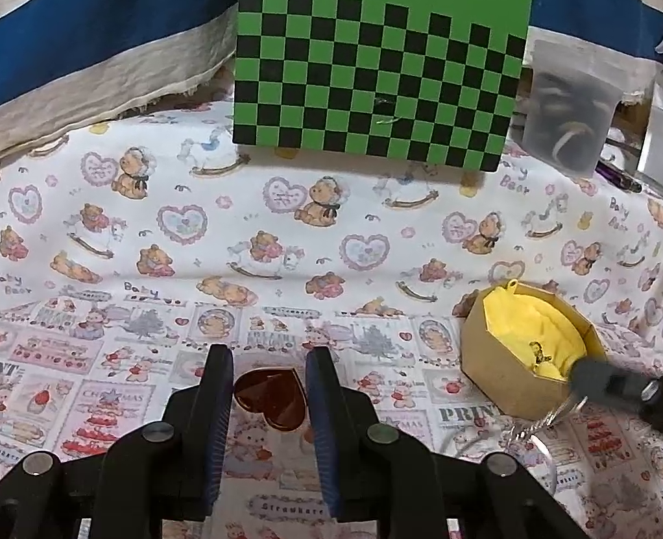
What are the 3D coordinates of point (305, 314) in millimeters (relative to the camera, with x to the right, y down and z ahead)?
(-20, 35, 314)

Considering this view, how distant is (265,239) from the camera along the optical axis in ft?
0.908

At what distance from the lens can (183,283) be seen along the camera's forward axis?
0.296m

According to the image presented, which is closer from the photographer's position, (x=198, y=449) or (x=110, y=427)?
(x=198, y=449)

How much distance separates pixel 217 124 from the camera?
0.243m

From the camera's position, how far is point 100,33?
0.607ft

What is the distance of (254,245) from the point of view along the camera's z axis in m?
0.278

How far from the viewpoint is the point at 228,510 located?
0.169 metres

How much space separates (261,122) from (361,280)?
145 millimetres

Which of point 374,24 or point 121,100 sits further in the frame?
point 121,100

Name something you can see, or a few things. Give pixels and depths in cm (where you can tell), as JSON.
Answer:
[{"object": "printed-cloth counter", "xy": [21, 392], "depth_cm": 19.4}, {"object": "printed cloth", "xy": [111, 392], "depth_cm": 21.3}, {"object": "yellow-lined box", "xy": [530, 360]}]

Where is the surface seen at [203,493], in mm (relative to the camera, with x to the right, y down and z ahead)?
(-24, 45, 67)

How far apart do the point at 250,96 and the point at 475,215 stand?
18.0 centimetres

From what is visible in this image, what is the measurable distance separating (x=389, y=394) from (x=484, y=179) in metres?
0.164

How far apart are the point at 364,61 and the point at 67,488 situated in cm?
22.4

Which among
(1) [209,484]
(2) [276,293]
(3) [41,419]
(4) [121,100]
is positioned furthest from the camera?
(2) [276,293]

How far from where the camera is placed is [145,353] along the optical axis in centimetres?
24.7

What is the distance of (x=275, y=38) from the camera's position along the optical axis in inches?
7.28
